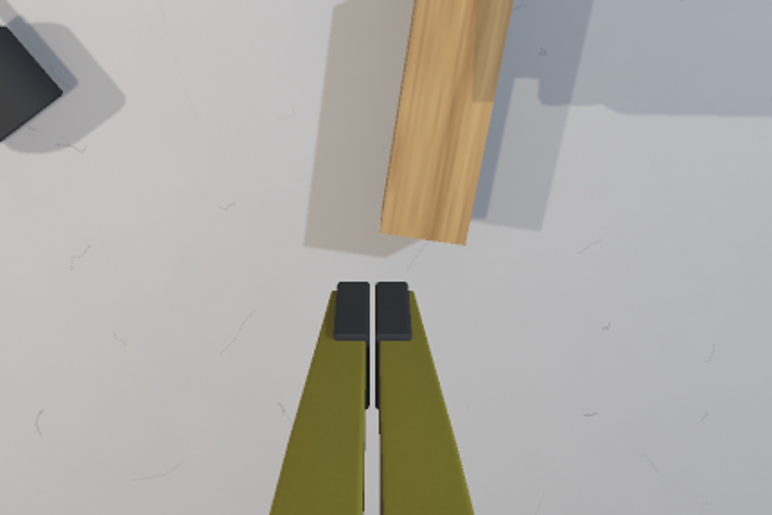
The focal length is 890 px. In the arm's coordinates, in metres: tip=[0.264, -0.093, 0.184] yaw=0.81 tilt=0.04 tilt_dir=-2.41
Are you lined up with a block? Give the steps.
Block: pixel (444, 104)
Where the gripper would land: (387, 115)
Error right in the image ≈ 0.018 m
Error up in the image ≈ 0.010 m
Image right, in the arm's axes = (cos(yaw), sin(yaw)) = (cos(0.81), sin(0.81)) = (0.689, 0.724)
Image up, in the arm's axes = (-sin(yaw), cos(yaw)) = (-0.724, 0.689)
Move = error right × image right + error up × image up = 0.018 × (0.689, 0.724) + 0.010 × (-0.724, 0.689) = (0.005, 0.020) m
Goal = tip + move = (0.264, -0.093) + (0.005, 0.020) = (0.269, -0.073) m
Distance to move = √(0.005² + 0.020²) = 0.021 m
Lined up (within 0.02 m)? 0.021 ≥ 0.02, so no
